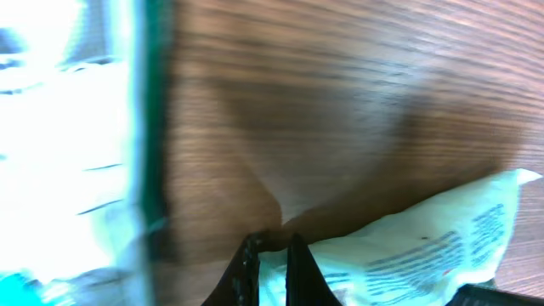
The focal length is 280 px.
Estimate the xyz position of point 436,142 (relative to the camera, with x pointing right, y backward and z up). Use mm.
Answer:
(68, -113, 5)

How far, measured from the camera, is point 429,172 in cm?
11.8

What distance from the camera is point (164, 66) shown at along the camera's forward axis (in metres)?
0.068

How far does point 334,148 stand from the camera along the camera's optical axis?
96 mm

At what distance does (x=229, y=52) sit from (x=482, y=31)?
0.095 meters

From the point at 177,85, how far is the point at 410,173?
0.318 feet

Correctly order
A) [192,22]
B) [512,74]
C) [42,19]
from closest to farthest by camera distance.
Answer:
[42,19] < [192,22] < [512,74]

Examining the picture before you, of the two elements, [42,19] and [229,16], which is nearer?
[42,19]

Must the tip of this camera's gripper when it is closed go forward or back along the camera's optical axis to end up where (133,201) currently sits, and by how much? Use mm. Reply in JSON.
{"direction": "back", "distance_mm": 32}

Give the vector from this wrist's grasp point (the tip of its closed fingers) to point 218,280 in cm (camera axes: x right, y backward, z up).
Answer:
(-1.9, -0.4, -1.2)

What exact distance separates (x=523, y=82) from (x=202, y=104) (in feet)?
0.448

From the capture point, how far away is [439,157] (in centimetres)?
11.7

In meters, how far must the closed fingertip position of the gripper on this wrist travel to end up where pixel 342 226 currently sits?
0.034

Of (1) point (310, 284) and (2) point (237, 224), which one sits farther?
(2) point (237, 224)

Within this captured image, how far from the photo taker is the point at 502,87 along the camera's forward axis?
0.378 feet

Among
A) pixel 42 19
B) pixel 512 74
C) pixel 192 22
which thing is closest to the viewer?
pixel 42 19

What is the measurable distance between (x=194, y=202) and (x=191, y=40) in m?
0.046

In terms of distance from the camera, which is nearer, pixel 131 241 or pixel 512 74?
pixel 131 241

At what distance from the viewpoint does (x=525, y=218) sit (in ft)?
0.543

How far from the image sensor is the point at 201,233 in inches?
3.54

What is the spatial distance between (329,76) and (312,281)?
58 mm

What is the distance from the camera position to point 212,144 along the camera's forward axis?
0.080m

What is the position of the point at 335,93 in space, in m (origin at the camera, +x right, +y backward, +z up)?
(0.020, -0.088, 0.019)

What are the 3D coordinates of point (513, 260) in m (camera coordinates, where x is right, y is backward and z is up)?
(0.160, -0.181, -0.071)

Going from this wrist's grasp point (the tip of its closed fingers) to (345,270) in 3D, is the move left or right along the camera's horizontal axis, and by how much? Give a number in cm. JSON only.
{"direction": "right", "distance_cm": 2.6}

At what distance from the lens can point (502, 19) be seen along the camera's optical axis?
10.1cm
